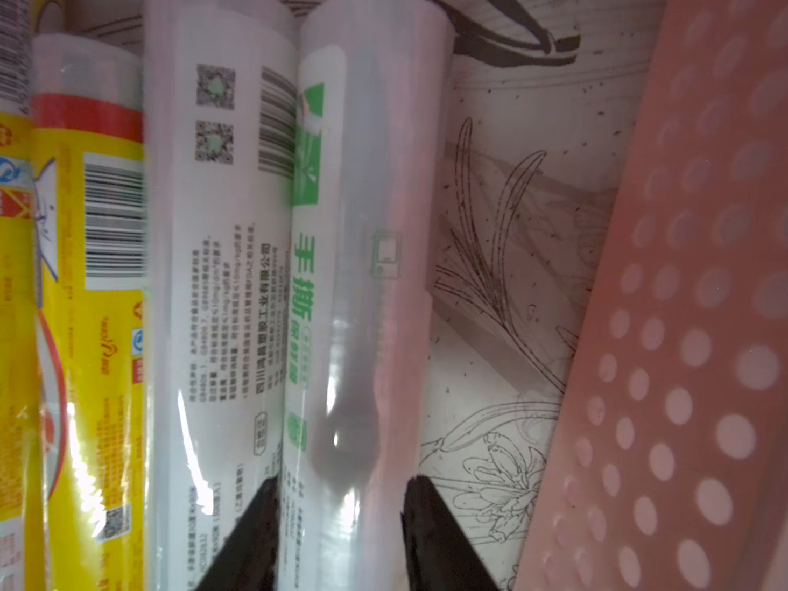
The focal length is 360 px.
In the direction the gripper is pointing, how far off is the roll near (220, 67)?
The roll near (220, 67): 2.0 inches.
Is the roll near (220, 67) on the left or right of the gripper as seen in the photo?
That's left.
